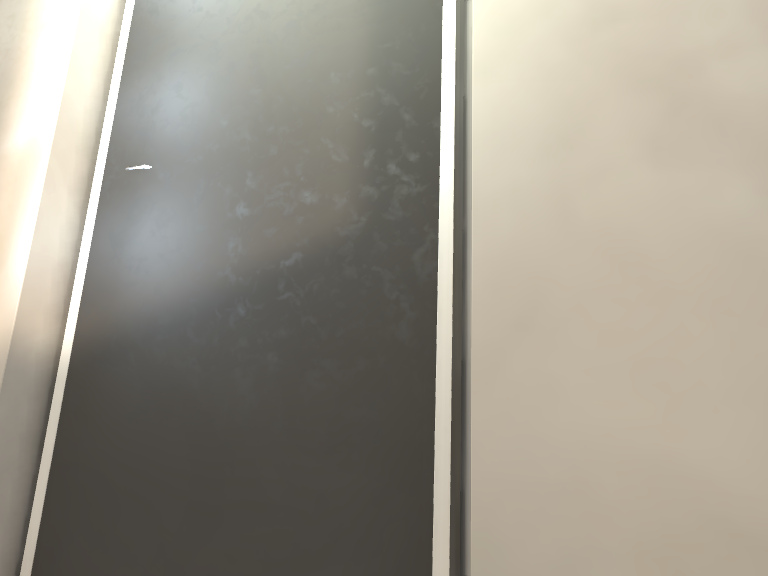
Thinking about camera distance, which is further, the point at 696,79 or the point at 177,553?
the point at 177,553

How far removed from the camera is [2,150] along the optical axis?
758 millimetres

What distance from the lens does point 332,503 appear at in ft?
1.902

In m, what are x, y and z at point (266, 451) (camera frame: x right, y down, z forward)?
(-0.243, 0.339, 0.616)

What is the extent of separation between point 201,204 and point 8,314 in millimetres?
491

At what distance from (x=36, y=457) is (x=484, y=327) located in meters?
1.084

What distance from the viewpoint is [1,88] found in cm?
79.2

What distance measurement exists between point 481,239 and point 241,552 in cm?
77.0

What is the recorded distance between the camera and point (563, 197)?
50.9 centimetres

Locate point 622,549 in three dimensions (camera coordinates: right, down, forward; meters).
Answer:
(0.342, 0.375, 0.427)

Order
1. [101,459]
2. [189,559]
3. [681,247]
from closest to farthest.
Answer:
1. [681,247]
2. [189,559]
3. [101,459]

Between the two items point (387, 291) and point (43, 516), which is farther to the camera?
point (43, 516)

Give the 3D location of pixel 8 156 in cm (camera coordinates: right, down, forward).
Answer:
(-94.9, -33.2, 75.2)

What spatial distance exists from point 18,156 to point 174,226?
437mm

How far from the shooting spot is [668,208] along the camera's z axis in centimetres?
47.9

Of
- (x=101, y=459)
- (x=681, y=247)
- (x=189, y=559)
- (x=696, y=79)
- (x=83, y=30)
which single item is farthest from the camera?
(x=83, y=30)

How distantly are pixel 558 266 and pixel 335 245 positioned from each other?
432 mm

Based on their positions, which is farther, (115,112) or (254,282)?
(115,112)

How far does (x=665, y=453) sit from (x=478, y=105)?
2.103ft

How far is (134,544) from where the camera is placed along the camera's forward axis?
0.636 m

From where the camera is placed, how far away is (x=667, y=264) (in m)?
0.468

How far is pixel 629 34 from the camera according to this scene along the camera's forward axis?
529mm

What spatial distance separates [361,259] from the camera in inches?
25.19
